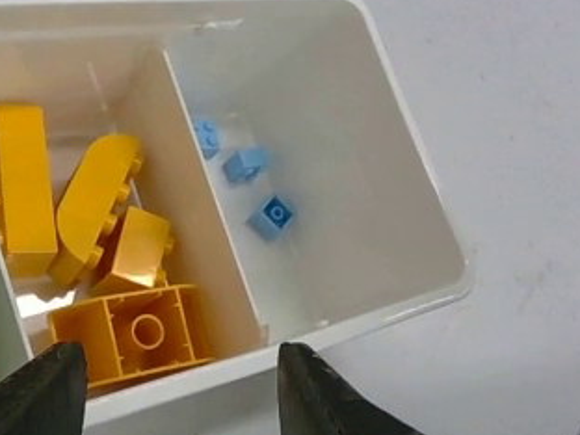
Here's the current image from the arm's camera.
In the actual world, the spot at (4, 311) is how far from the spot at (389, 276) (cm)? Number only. 16.8
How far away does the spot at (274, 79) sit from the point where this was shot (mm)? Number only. 355
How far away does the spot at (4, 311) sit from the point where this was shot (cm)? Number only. 23.1
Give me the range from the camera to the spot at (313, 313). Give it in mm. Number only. 363
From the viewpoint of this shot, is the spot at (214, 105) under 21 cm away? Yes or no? no
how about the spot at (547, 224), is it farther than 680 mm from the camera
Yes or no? no
